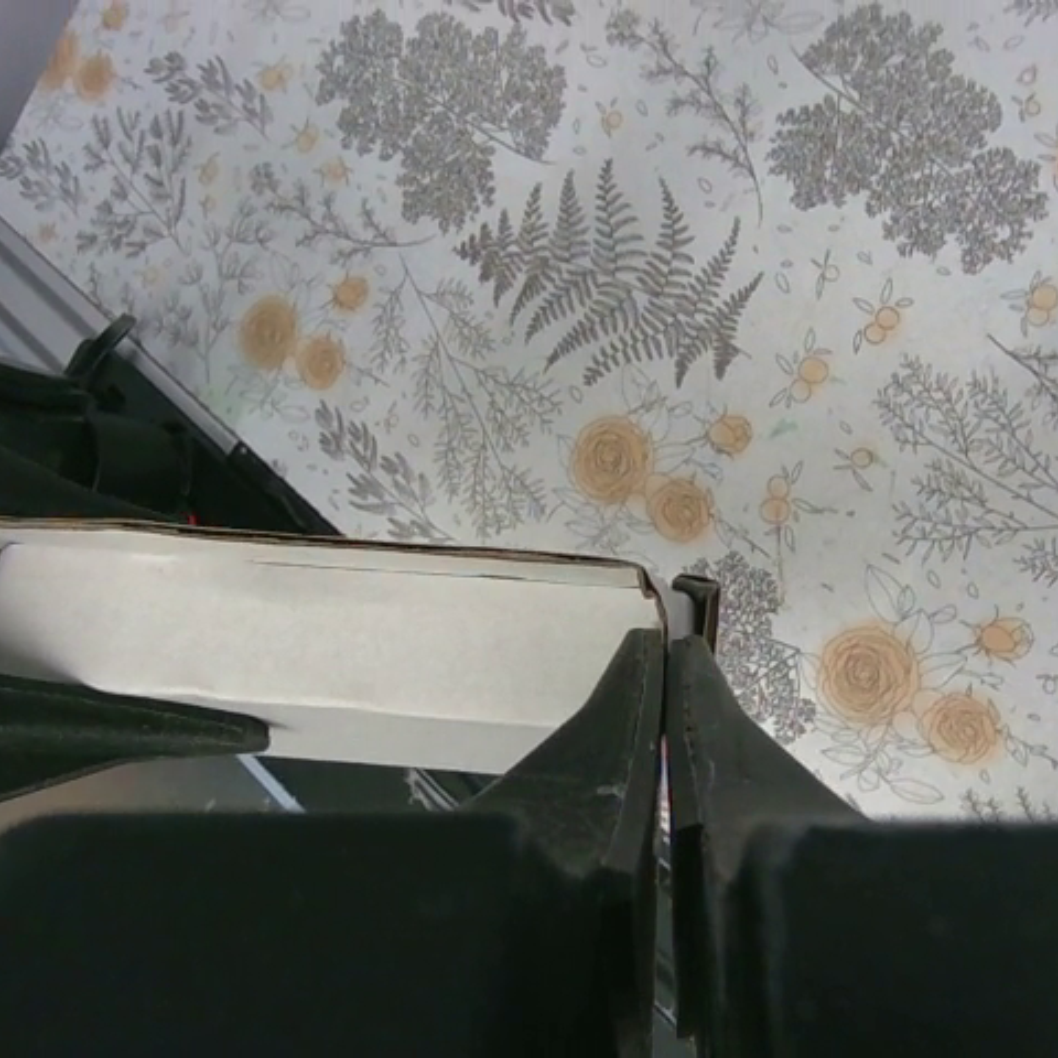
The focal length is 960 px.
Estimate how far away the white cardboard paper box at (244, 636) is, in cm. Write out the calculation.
Physical size ≈ 3.0 cm
Edge pixels: (239, 711), (253, 533)
Size in the image = sqrt((253 - 239)^2 + (711 - 533)^2) = 179 px
Depth = focal length * physical size / size in the image = 960 * 3.0 / 179 = 16.1 cm
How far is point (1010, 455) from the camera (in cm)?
37.4
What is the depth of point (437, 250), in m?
0.474
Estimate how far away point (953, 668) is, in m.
0.377
